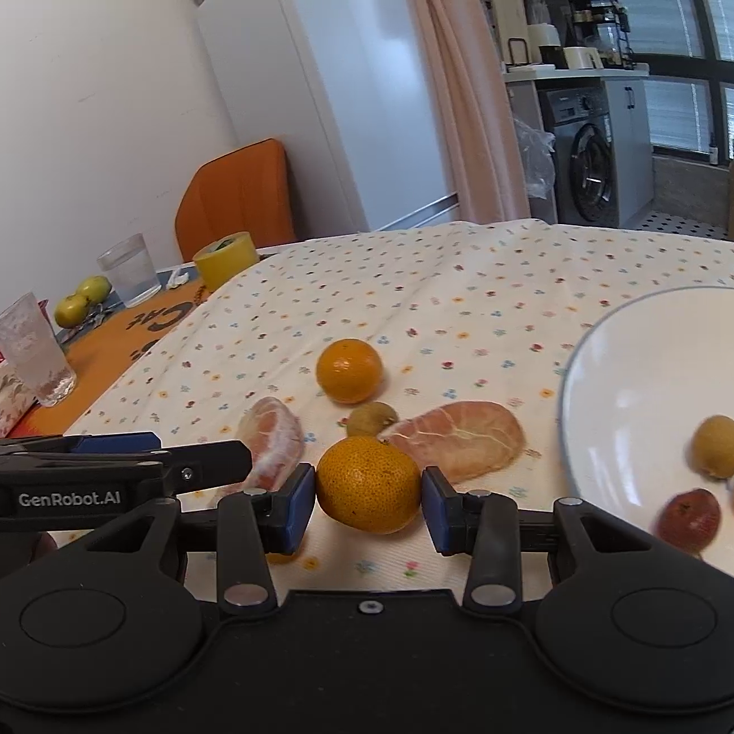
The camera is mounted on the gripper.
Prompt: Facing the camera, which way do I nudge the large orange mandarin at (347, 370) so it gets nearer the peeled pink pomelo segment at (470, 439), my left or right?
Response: left

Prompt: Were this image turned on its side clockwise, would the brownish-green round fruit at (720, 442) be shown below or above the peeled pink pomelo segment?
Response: below

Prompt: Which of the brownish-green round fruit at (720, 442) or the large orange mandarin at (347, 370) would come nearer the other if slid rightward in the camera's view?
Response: the large orange mandarin

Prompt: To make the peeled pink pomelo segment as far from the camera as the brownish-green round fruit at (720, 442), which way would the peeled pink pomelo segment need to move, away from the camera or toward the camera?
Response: toward the camera

